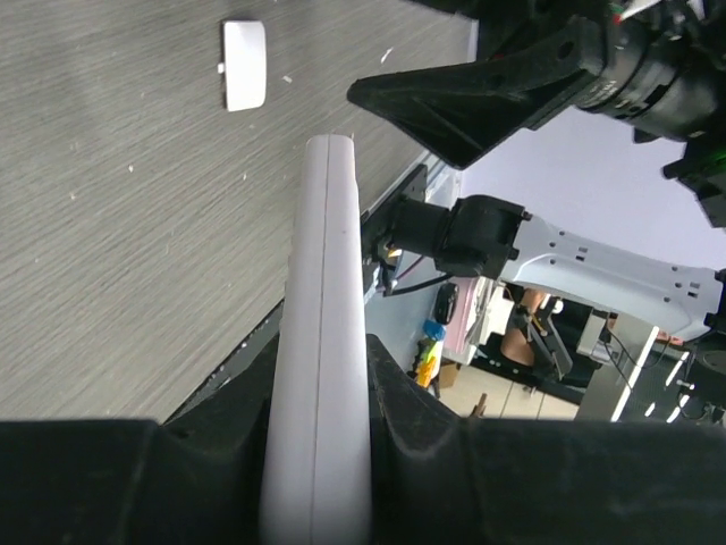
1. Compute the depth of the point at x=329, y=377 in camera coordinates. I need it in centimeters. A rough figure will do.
8 centimeters
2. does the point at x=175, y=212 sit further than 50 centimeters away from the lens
nope
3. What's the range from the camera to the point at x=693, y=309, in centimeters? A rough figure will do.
48 centimeters
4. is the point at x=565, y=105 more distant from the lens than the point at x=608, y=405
nope
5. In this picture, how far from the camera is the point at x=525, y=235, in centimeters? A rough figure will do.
53 centimeters
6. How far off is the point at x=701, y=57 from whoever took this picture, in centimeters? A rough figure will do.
27 centimeters
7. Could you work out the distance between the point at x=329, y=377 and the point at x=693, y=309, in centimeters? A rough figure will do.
51 centimeters
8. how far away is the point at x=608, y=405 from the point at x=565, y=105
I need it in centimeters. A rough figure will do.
102 centimeters
